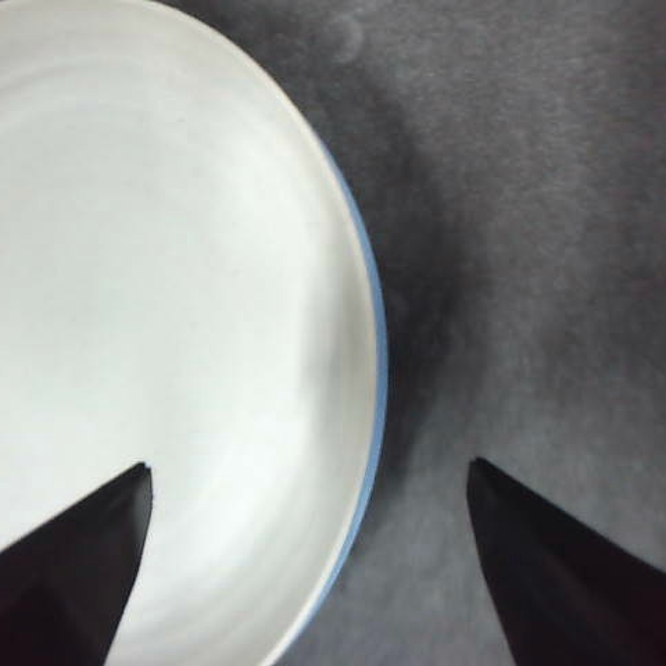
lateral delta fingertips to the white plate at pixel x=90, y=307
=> left: 2.8 inches
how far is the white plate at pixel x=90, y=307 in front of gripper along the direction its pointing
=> 3.4 inches
